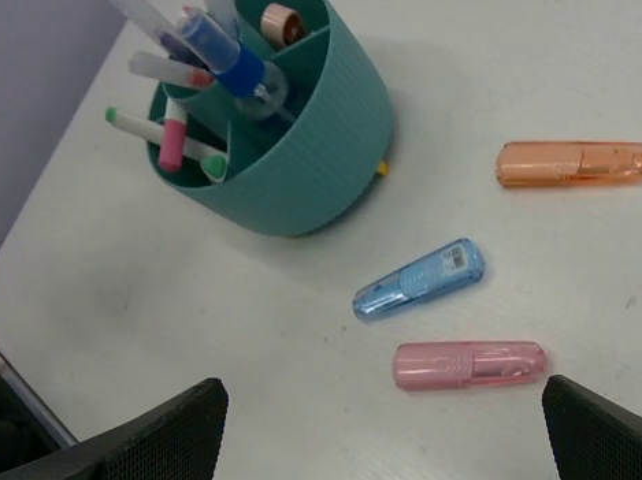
Is the closest approach of the TCP's axis to the light-blue marker at pixel column 420, row 279 within 5.1 cm? True or false?
false
Does the orange marker at pixel column 575, row 163 lie on the left-hand or right-hand side of the gripper?
right
In 3D, how far are the fingertips from the pink marker at pixel column 470, row 364? (in cm)
14.6 cm
What's the along-axis gap between the gripper tips and the light-blue marker at pixel column 420, row 279? (in cm)
13.7 cm
